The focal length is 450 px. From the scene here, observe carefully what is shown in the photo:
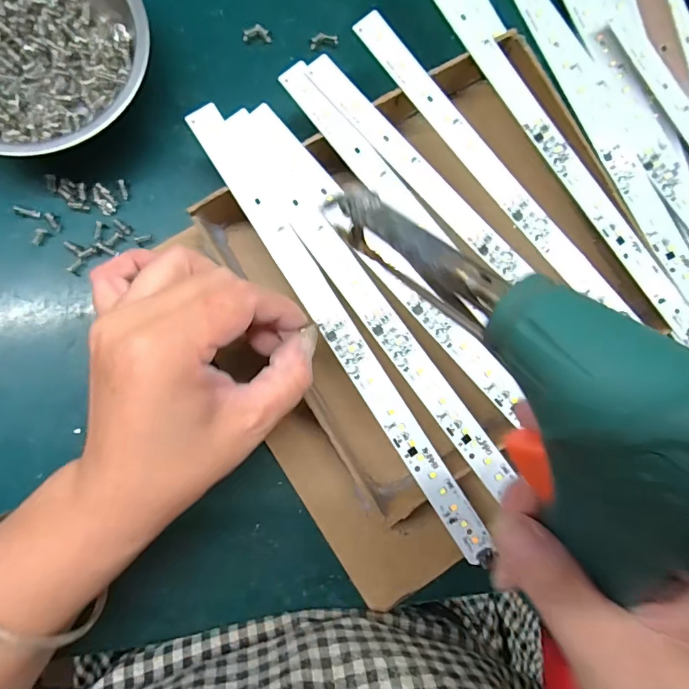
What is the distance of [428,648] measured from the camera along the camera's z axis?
22.7cm

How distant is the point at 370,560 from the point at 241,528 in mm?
79

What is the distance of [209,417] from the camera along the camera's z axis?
0.177 meters

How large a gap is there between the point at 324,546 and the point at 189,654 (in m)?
0.088

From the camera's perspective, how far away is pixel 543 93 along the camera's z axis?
0.872 feet

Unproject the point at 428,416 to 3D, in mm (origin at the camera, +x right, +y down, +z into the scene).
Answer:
(46, 39, 243)

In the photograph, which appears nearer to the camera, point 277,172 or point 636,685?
point 636,685

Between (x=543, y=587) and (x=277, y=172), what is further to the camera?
(x=277, y=172)

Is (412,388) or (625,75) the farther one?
(625,75)

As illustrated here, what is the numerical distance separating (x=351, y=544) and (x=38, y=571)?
6.19 inches

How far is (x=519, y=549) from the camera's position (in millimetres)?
151

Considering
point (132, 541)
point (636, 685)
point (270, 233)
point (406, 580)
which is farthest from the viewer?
point (406, 580)

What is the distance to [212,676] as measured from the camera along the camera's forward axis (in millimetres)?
208

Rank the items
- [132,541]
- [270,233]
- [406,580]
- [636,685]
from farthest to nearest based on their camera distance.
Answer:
[406,580] → [270,233] → [132,541] → [636,685]

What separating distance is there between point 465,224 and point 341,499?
177mm

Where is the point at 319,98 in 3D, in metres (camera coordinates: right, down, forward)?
(-0.014, -0.138, 0.250)

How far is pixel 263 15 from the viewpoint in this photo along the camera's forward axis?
29.0cm

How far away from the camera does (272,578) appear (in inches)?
10.34

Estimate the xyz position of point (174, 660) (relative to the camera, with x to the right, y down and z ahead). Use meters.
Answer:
(-0.090, 0.168, 0.237)

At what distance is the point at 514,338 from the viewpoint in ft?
0.407

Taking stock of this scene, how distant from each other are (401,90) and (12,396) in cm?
29.0

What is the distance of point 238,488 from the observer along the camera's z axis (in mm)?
265

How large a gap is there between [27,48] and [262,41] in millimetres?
139
